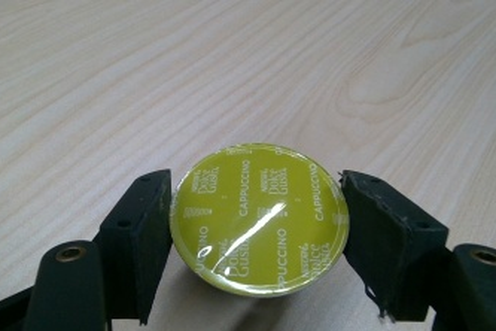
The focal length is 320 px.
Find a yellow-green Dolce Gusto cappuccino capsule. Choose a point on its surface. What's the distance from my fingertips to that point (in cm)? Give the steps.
Where the fingertips would meet: pixel (255, 200), depth ~ 11.4 cm
Yellow-green Dolce Gusto cappuccino capsule: pixel (259, 212), depth ~ 8.2 cm
Ahead = object depth - fingertip depth = 8.2 - 11.4 = -3.2 cm
Right of the fingertips ~ -0.2 cm
Down from the fingertips ~ 0.1 cm
Total distance = sqrt(ahead**2 + right**2 + down**2) = sqrt((-3.2)**2 + (-0.2)**2 + 0.1**2) = 3.2 cm
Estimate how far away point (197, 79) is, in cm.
17.5
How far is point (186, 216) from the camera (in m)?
0.082
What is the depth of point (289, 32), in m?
0.206
